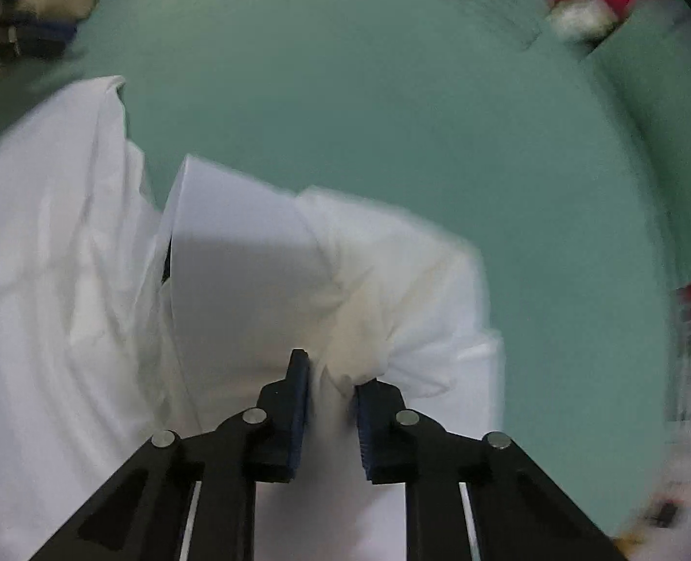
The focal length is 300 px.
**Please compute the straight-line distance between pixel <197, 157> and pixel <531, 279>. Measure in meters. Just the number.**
0.231

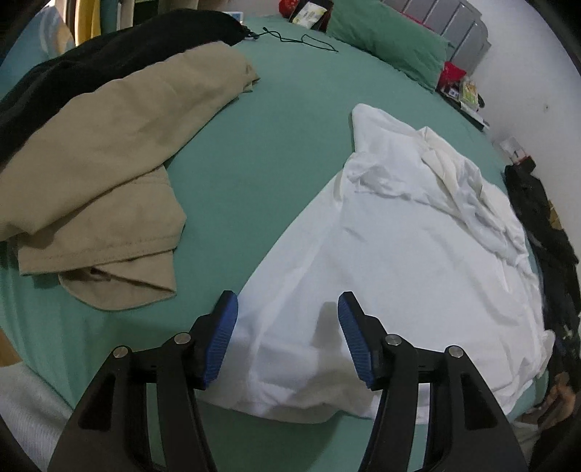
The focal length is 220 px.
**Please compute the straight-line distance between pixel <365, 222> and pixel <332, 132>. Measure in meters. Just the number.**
0.142

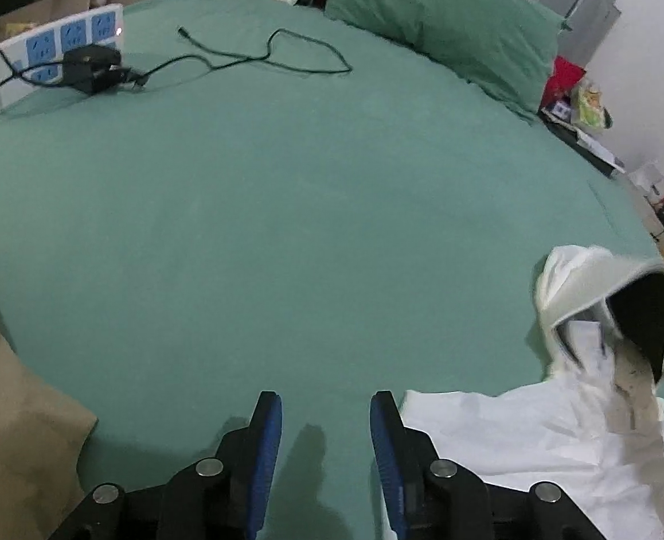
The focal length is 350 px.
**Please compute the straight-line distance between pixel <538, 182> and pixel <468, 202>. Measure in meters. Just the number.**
0.249

